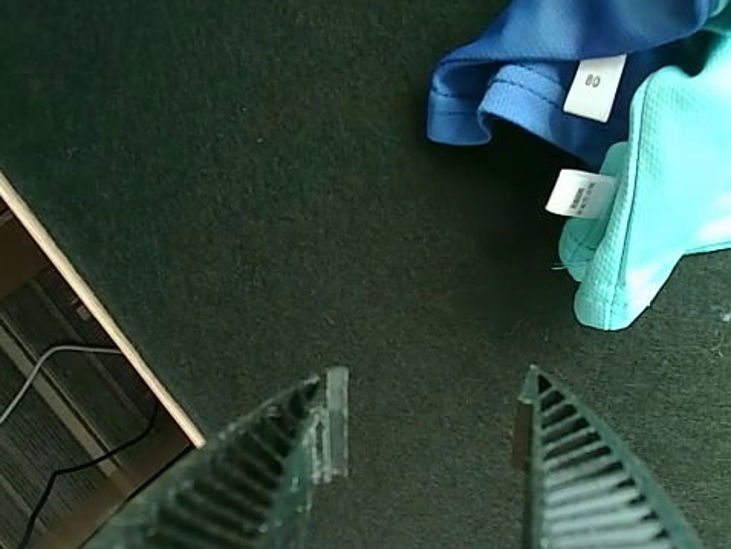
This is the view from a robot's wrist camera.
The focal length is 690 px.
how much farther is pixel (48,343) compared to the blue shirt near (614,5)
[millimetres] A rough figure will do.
1024 millimetres
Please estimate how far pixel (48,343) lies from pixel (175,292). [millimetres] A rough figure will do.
1053 millimetres
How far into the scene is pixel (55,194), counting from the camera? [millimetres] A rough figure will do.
254 millimetres
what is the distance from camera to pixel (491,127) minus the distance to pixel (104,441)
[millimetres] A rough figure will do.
-1005 millimetres
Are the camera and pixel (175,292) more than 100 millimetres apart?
yep
